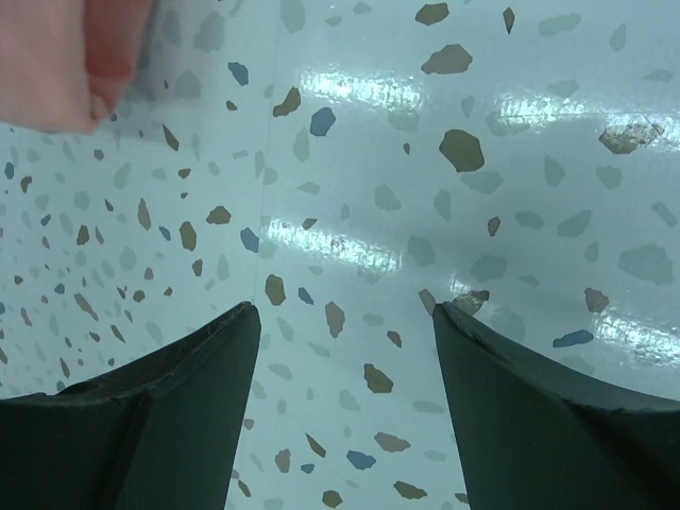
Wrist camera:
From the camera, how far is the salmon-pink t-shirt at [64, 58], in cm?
18.9
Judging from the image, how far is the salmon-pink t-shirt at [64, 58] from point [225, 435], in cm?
18.7
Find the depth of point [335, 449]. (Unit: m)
0.255
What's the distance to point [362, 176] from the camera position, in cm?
20.6
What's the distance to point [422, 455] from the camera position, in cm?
22.9
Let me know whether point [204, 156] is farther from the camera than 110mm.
yes
